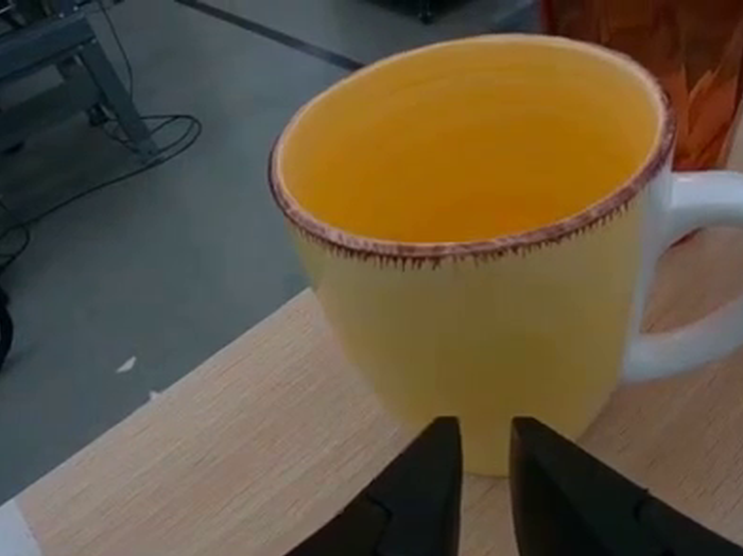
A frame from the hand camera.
Which way should the gripper drift, right or left, to bump into the handle?
Answer:
right
Which horizontal direction in the camera image points from the handle toward the orange-yellow mug: right or left?
Answer:
left
If a grasp were aimed at the exact centre of this view, on which side of the orange-yellow mug would the gripper close, left or right?
Answer:
left
